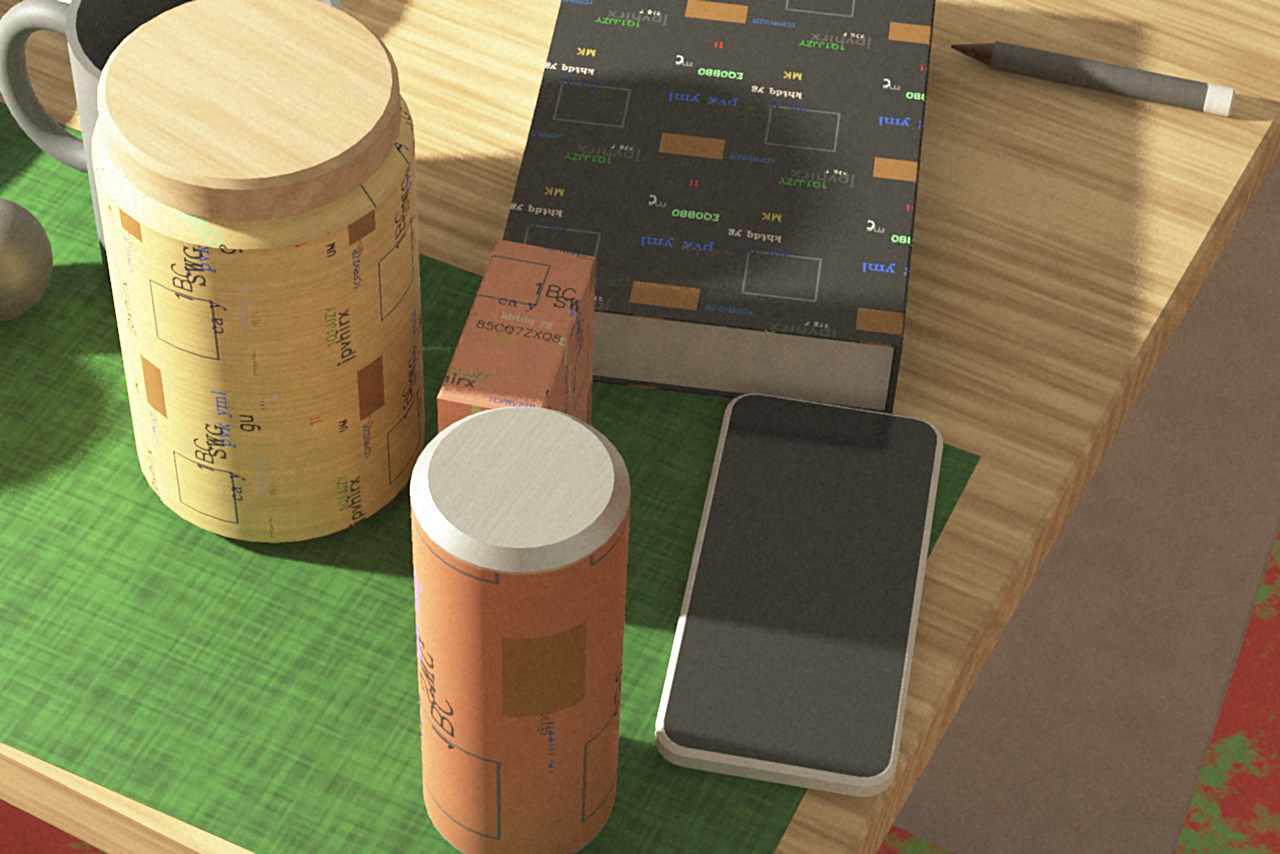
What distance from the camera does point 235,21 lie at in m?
0.743

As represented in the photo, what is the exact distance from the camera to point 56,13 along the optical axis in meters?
0.838

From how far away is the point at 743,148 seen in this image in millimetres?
885

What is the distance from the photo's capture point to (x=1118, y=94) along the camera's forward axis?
0.957 meters

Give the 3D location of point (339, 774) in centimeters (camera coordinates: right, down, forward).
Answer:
(-8.3, 9.7, 75.3)

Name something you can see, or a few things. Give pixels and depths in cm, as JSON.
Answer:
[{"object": "pen", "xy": [1102, 76], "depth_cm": 95.4}, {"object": "can", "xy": [520, 628], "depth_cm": 65.2}]

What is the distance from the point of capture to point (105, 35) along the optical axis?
2.778 feet

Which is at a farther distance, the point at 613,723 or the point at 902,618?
the point at 902,618

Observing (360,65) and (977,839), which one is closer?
(360,65)

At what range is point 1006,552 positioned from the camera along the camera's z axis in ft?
2.678

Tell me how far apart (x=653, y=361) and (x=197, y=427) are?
154 mm

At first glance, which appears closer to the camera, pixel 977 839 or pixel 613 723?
pixel 613 723

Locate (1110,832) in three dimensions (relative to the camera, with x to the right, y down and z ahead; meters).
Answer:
(0.304, 0.262, 1.754)

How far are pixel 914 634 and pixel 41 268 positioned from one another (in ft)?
0.970

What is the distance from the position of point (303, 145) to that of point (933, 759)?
1160mm

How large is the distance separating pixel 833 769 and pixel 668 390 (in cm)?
15.6

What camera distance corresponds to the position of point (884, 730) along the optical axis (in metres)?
0.760

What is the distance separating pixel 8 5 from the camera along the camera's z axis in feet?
3.191
